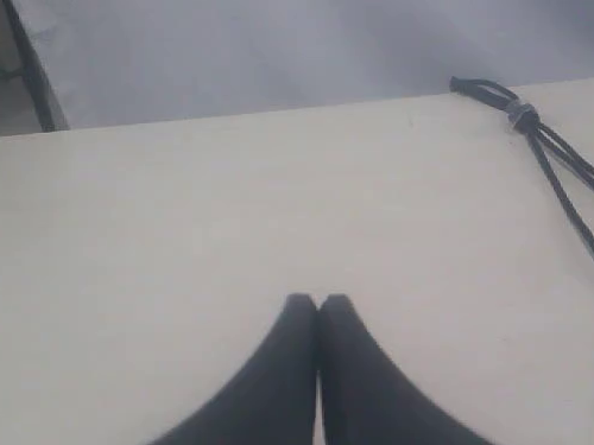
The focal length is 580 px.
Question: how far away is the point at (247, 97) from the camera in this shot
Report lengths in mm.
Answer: I'd say 1010 mm.

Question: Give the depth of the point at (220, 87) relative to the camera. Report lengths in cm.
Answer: Roughly 99.6 cm.

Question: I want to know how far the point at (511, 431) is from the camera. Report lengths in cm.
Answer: I'd say 31.1 cm.

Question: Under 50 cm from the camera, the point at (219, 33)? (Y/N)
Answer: N

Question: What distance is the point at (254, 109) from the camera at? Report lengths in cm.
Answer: I'd say 102.2 cm.

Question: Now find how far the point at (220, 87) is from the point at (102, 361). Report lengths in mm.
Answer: Straight line: 693 mm.

